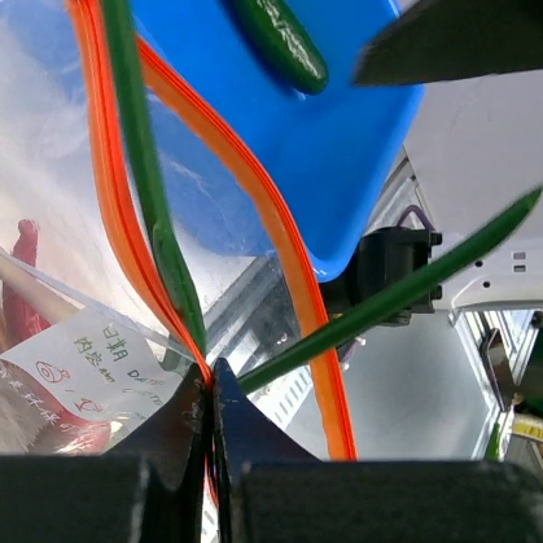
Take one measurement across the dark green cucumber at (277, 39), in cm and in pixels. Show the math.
Actual size ≈ 5.1 cm
Opposite edges: (259, 53), (300, 23)
Size in the image = √((300 − 259)² + (53 − 23)²) = 51 px
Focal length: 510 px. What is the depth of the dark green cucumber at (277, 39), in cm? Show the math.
Distance = focal length × actual size / size in the image = 510 × 5.1 / 51 = 51.0 cm
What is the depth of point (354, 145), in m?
0.487
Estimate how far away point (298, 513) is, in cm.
3.2
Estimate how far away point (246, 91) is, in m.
0.517
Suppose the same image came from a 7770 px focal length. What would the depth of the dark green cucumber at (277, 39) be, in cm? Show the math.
Distance = focal length × actual size / size in the image = 7770 × 5.1 / 51 = 777.0 cm
